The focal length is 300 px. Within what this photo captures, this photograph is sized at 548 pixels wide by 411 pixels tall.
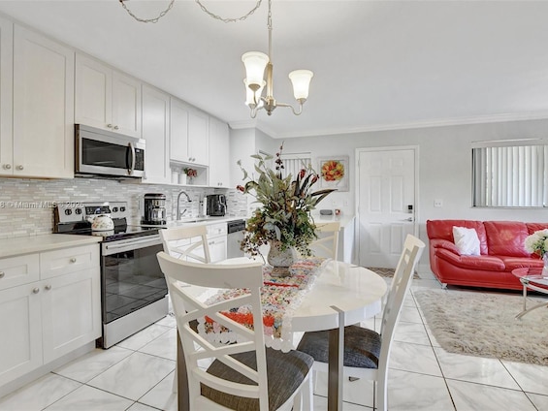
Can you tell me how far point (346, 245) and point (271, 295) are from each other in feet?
8.26

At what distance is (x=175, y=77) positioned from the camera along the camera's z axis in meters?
2.94

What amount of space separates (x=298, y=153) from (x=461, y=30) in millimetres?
3463

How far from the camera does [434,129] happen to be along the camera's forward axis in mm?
4737

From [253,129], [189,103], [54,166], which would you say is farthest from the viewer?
[253,129]

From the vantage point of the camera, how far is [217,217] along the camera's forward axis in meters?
4.43

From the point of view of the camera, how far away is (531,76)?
3007 millimetres

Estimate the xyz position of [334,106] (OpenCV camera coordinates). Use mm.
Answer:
(785, -1301, 3922)

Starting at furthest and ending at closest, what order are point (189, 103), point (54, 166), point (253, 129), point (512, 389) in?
point (253, 129), point (189, 103), point (54, 166), point (512, 389)

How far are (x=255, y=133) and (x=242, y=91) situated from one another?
1342 millimetres

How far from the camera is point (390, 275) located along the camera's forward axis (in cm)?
449

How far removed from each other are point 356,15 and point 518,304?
11.0ft

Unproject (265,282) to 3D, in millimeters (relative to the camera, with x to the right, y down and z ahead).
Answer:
(-44, 385, 1491)

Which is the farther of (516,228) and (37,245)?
(516,228)

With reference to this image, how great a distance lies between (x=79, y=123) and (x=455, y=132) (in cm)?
494

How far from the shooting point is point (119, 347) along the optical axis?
7.69 feet

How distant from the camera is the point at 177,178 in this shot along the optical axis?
12.6ft

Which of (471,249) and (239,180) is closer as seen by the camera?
(471,249)

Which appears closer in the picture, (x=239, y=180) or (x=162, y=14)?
(x=162, y=14)

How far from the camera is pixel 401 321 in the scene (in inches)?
113

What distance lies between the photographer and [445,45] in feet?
7.83

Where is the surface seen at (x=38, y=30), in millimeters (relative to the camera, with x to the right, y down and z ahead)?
(-1690, -1255, 2123)

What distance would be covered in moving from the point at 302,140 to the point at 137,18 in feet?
12.9
